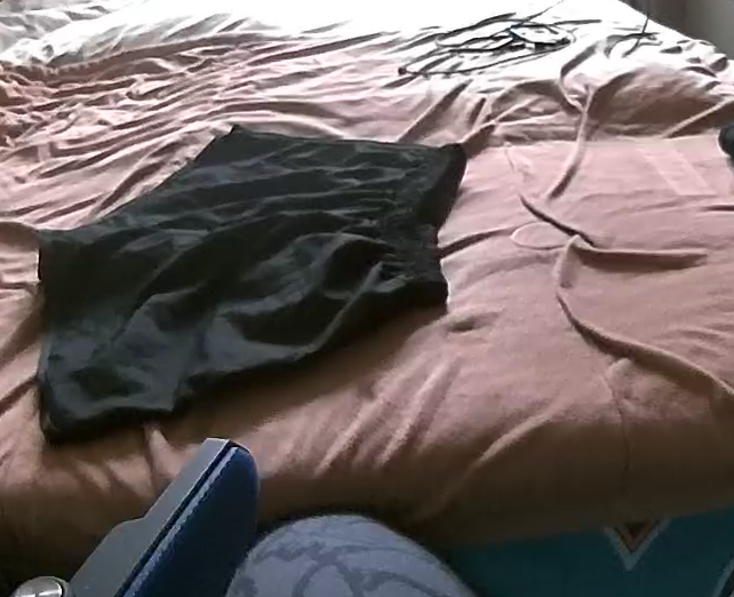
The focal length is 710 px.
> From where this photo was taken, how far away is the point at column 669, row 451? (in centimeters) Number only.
36.9
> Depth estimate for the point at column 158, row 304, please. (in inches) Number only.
18.6
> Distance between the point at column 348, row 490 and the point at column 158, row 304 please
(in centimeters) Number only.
18.7
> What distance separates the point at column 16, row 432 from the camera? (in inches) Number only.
16.3
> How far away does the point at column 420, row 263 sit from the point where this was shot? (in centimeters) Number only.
49.0
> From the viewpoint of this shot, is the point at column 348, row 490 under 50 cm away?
Yes
